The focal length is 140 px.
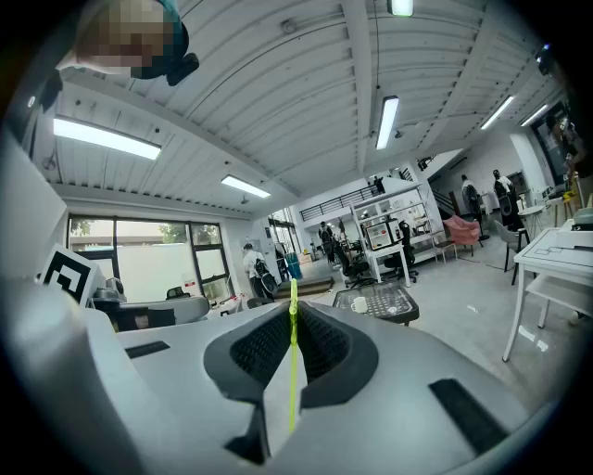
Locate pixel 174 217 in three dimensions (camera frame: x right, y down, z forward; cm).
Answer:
(-273.4, -40.2, 252.4)

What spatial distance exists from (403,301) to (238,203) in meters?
3.955

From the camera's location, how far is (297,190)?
3.971 metres

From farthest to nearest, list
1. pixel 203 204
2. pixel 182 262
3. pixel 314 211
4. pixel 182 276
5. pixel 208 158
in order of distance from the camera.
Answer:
pixel 314 211 > pixel 203 204 > pixel 182 262 > pixel 182 276 > pixel 208 158

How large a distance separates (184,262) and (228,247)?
1.200 m

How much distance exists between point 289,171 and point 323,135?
106.6 cm

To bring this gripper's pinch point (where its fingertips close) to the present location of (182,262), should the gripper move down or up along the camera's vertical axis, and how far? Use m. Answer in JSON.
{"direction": "down", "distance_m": 0.540}

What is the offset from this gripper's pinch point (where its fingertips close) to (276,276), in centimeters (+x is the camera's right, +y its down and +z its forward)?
(-68.8, 129.3, 443.2)

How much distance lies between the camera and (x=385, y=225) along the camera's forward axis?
2408 millimetres

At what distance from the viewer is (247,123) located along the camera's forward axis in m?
1.438

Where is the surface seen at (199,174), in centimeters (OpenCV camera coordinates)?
(-167.9, -104.3, 201.4)

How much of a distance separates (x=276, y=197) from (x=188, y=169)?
2450mm

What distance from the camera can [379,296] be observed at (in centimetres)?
102.5

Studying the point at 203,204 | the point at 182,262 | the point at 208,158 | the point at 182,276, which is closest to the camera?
the point at 208,158

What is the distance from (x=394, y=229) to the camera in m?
2.377

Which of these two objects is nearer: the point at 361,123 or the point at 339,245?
the point at 361,123

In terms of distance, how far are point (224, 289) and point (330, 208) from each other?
17.560 feet

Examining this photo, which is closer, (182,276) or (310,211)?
(182,276)

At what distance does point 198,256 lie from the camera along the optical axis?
117.28 inches

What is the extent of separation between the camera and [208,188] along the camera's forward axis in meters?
2.500

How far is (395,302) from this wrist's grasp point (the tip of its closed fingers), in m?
1.115

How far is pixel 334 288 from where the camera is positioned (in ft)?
10.461

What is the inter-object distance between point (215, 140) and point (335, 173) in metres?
2.947

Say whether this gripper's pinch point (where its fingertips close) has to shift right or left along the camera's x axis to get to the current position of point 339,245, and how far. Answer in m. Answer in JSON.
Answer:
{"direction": "right", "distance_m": 0.966}

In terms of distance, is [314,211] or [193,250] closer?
[193,250]

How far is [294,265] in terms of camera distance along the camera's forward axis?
5084mm

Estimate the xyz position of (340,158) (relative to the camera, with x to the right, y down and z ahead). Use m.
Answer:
(0.960, -1.727, 2.825)
